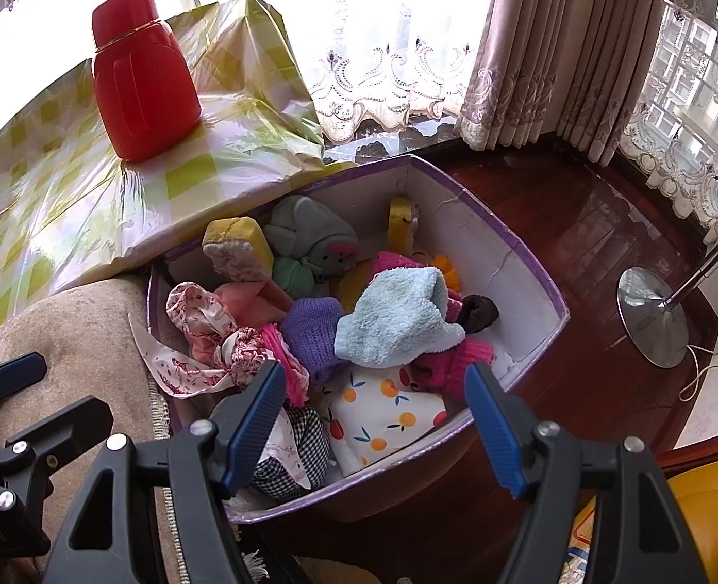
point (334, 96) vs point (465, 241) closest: point (465, 241)
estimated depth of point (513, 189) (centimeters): 115.0
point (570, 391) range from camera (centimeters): 73.4
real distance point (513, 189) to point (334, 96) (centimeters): 79.7
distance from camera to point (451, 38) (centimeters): 80.9
